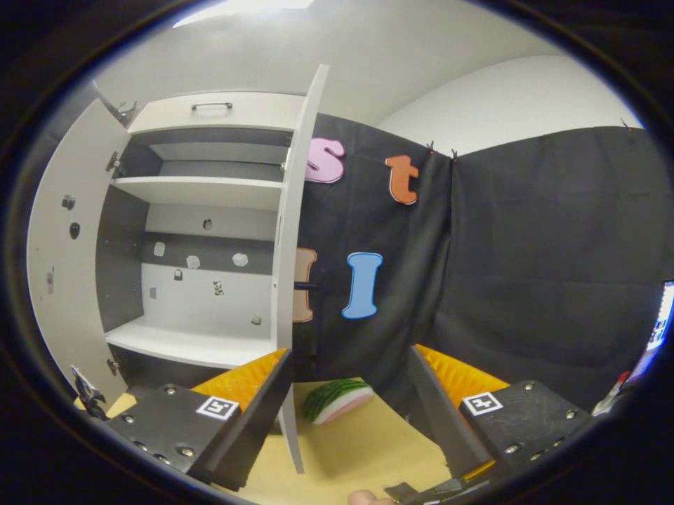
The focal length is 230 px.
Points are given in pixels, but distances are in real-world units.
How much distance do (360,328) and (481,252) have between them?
25.72 inches

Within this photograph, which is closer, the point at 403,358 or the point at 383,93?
the point at 403,358

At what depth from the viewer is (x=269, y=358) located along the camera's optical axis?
0.417 ft

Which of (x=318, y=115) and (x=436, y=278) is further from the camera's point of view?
(x=436, y=278)

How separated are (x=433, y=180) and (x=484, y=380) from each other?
107.4 cm

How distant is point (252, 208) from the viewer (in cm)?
67.7

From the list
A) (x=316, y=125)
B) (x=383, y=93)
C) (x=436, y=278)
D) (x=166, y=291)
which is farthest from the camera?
(x=383, y=93)

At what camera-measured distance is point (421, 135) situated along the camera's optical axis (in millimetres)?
1401

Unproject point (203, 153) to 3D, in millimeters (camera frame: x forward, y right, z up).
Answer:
(537, -410, 345)

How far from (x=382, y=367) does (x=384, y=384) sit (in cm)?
14.7

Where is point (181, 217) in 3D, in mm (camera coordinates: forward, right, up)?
(599, -509, 133)

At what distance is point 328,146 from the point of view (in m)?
0.801

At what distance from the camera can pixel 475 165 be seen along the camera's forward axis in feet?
2.793

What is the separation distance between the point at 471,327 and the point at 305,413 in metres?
0.822

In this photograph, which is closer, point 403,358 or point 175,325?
point 175,325

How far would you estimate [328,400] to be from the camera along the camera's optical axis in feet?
2.086

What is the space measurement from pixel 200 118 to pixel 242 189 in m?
0.243

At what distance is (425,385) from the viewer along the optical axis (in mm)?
100

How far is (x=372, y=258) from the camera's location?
2.952 ft

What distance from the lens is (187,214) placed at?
60.7cm

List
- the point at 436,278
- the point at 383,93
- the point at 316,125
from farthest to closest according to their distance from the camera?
1. the point at 383,93
2. the point at 436,278
3. the point at 316,125

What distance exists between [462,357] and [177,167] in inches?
56.43

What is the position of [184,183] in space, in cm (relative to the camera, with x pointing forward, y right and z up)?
(40.0, -34.6, 17.8)
